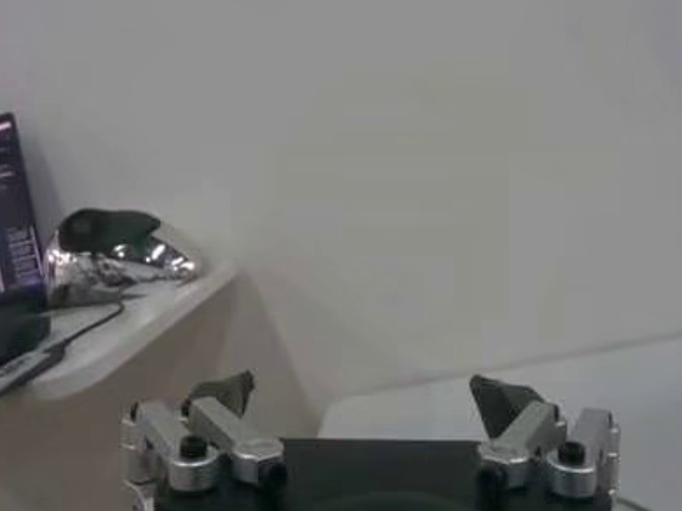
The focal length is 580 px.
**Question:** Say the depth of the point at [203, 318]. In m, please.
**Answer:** 0.779

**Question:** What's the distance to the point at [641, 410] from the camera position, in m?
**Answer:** 0.552

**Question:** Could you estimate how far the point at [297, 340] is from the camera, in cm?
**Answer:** 76.3

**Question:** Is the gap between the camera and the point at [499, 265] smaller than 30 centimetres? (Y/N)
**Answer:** N

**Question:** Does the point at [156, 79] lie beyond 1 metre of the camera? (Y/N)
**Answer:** N

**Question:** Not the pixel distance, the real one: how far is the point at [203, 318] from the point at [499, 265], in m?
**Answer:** 0.394

